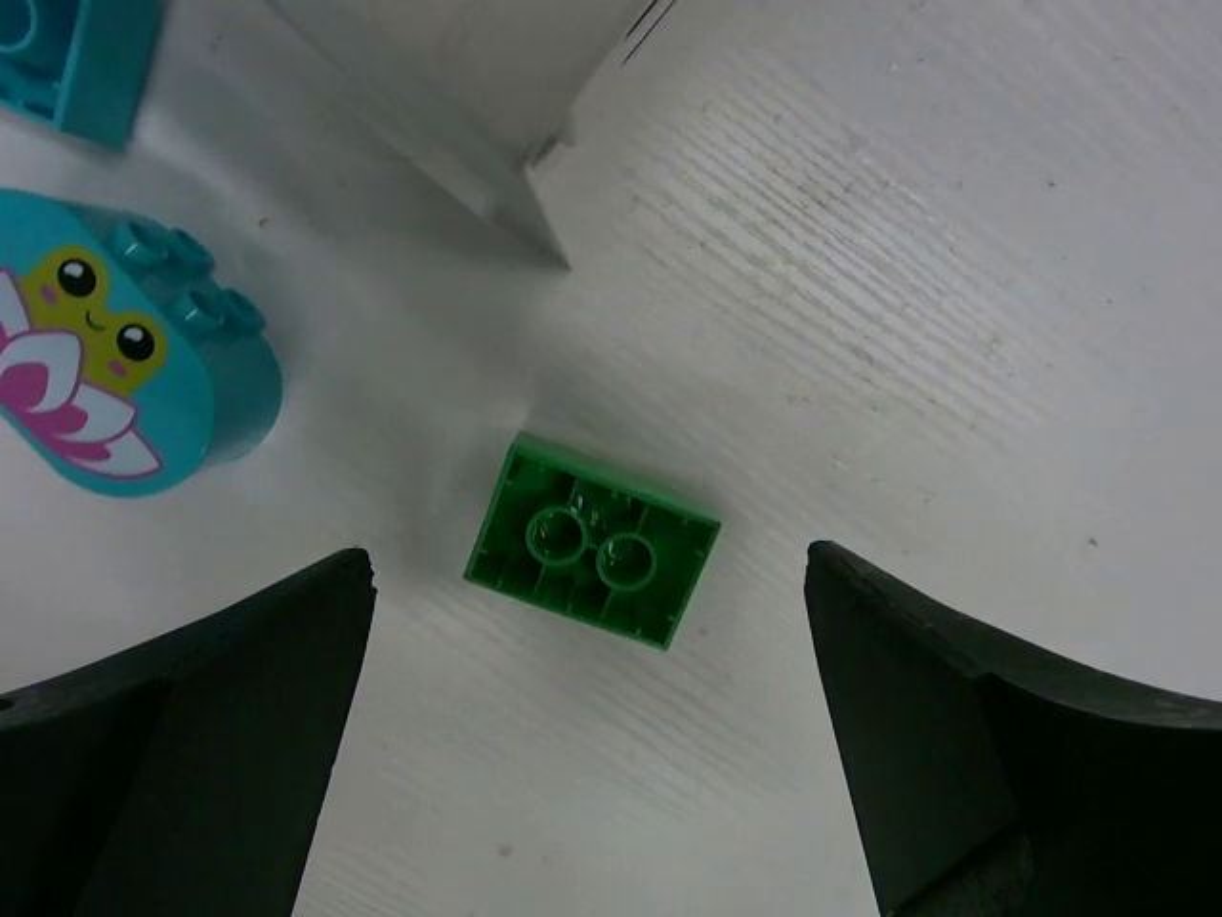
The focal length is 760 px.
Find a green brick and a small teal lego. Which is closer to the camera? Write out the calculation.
Green brick: pixel (583, 543), depth ≈ 16.3 cm
Small teal lego: pixel (138, 367), depth ≈ 14.2 cm
Comparison: 14.2 < 16.3
Answer: small teal lego
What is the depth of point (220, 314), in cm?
14.9
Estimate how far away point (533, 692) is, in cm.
19.2
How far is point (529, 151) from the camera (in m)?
0.164
